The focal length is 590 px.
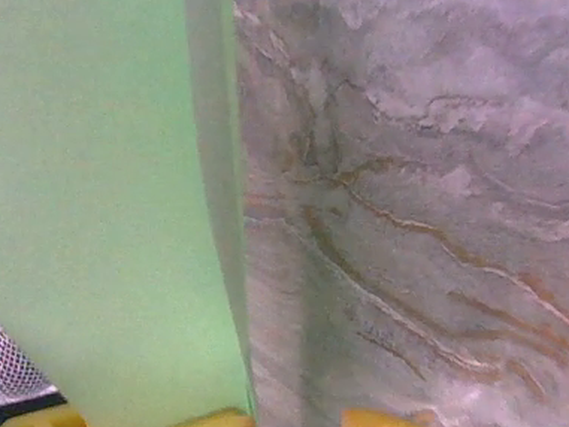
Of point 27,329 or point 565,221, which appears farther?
point 27,329

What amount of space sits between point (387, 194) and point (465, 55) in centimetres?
3.0

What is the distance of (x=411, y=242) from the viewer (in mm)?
107

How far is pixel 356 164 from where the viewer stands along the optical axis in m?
0.11

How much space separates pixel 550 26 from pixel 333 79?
4.3 cm

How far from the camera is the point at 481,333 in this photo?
0.10 metres

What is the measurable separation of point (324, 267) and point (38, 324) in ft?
0.20

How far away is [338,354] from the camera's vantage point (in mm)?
133

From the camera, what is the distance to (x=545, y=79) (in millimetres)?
79

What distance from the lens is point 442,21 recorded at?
0.294 feet

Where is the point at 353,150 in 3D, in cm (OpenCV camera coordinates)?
(1.3, -1.2, 11.2)

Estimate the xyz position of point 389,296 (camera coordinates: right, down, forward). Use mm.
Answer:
(21, 16, 115)

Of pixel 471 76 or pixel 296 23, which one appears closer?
pixel 471 76

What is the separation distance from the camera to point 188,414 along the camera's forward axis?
13.4 cm

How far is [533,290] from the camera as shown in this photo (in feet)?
0.29

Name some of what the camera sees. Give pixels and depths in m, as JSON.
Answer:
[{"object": "worktop", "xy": [515, 160], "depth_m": 0.086}]

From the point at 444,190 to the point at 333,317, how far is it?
4.6 centimetres
